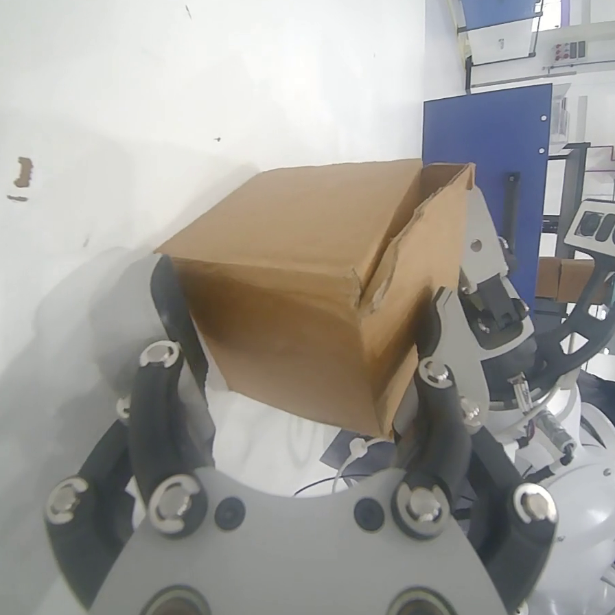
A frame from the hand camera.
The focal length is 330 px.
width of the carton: 9 cm.
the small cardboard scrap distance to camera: 9 cm.
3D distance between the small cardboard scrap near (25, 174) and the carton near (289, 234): 8 cm.
